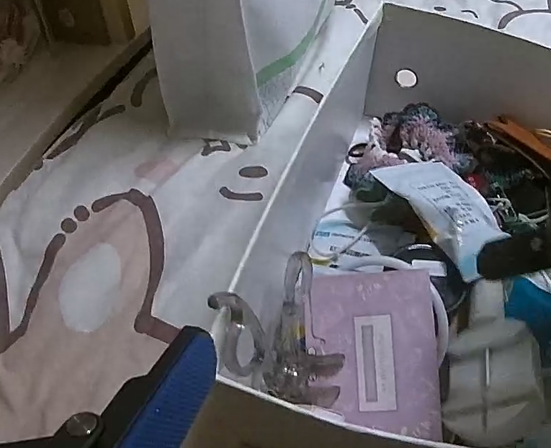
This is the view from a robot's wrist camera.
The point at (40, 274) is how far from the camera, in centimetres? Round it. 30 centimetres
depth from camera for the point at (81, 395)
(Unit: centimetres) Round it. 24 centimetres
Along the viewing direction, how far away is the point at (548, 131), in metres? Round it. 0.31 metres
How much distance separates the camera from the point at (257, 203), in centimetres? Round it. 32 centimetres
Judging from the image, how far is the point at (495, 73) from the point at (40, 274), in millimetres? 389 millimetres
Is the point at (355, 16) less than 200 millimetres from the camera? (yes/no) no
